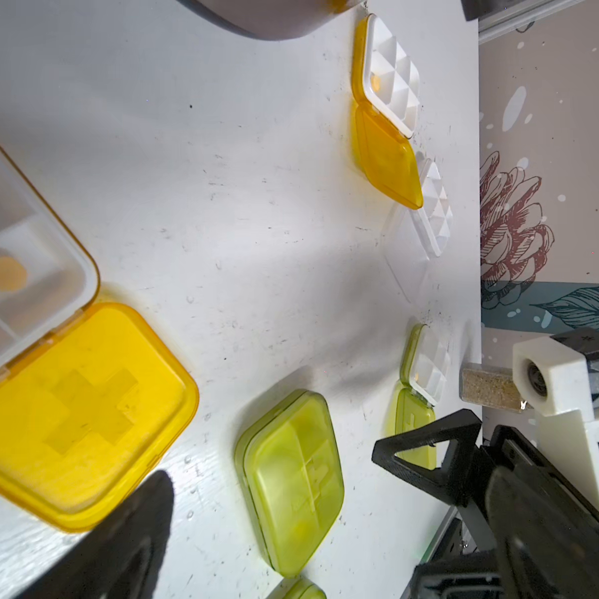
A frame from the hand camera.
**Question:** Gust hitting the lid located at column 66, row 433 on its outward-facing side: would it move left or right in the photo?
[A] right
[B] left
**Answer:** A

**Question:** To slide the lid toward the centre of the photo, which side of it should you push on, right or left?
[A] left
[B] right
**Answer:** A

